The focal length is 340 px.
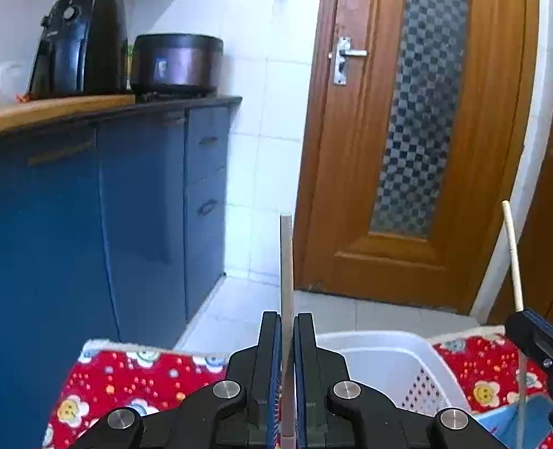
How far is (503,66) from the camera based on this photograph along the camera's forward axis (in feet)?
3.23

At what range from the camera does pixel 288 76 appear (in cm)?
118.7

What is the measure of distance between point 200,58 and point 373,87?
0.61 m

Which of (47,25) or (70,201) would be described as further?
(47,25)

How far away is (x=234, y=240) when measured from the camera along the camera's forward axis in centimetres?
147.6

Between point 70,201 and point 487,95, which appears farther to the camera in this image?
point 487,95

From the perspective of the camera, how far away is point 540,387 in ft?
0.96

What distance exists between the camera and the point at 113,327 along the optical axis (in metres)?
0.69

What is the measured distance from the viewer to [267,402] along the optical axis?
71 millimetres

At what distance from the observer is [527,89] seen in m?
0.99

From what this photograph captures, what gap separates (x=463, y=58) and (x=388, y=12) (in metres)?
0.32

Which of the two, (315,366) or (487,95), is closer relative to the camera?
(315,366)

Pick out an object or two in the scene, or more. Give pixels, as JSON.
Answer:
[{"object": "chopstick", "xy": [287, 264]}]

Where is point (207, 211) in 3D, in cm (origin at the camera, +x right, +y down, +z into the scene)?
(-24.8, -4.7, 122.0)

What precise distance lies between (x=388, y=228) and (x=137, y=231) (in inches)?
37.35

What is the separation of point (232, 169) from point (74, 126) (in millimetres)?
901

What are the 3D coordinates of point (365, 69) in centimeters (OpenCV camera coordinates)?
(31.0, -55.3, 110.2)

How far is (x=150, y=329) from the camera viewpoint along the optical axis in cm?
89.2
